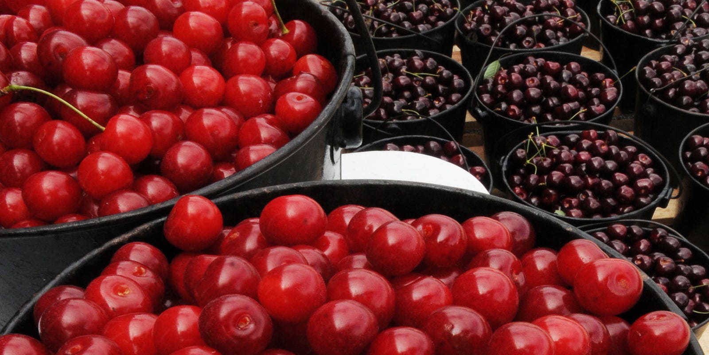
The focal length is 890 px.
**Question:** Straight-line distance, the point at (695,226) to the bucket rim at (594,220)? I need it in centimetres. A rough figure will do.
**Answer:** 18

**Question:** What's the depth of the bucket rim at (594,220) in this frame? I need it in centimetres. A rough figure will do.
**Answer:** 111

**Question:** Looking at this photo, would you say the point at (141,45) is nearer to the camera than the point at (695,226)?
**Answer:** Yes.

